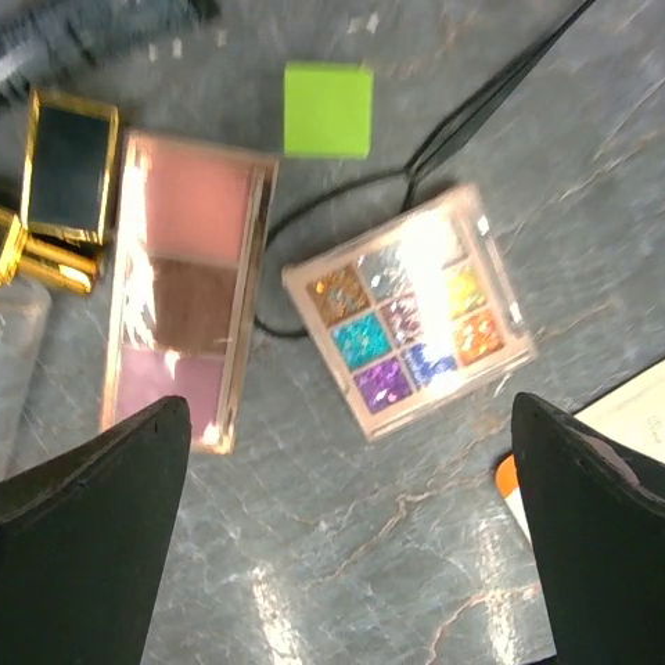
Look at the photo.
Prompt: How far is the black mascara tube displaced sideways from the gripper fingers (m)? Roughly is fine.
Response: About 0.08 metres left, I think.

Prompt: Gripper needs to go left or right to reach the pink palette at (197, 187)?
Response: left

Prompt: What is the fingertip distance to the multicolour palette at (405, 301) (m)? Roughly is fine.
Response: Roughly 0.07 metres.

